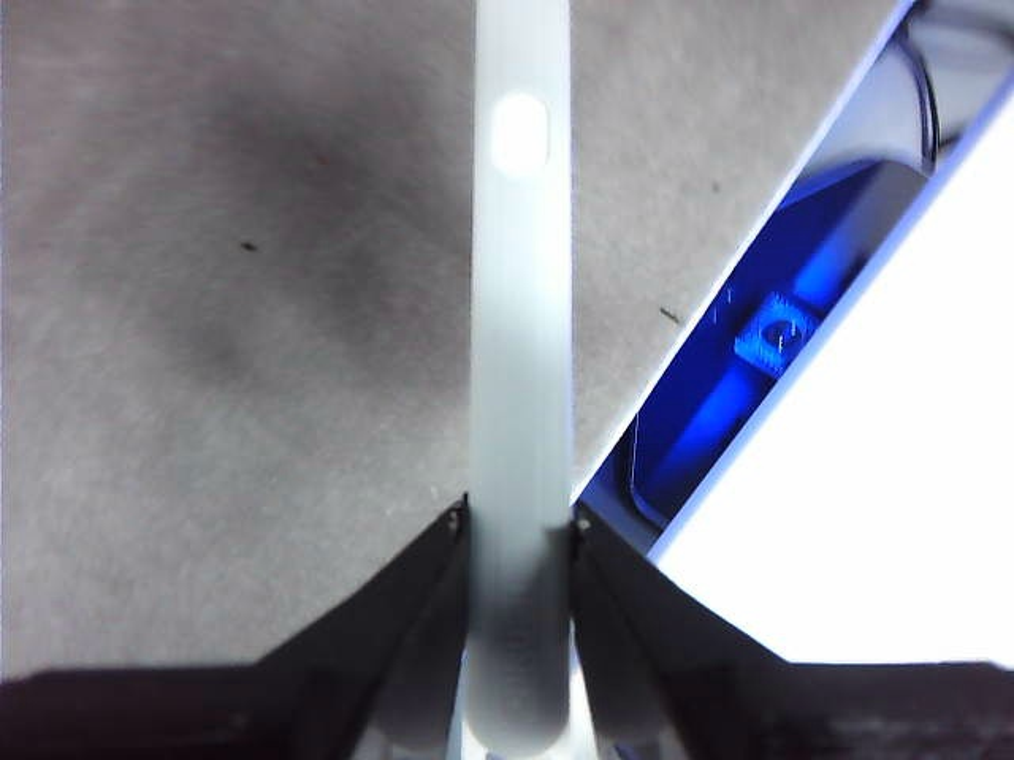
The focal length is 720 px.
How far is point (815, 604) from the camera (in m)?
0.279
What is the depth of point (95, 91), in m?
0.273
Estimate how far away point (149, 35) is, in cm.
27.0
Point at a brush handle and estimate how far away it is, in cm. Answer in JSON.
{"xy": [520, 319], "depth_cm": 11.5}
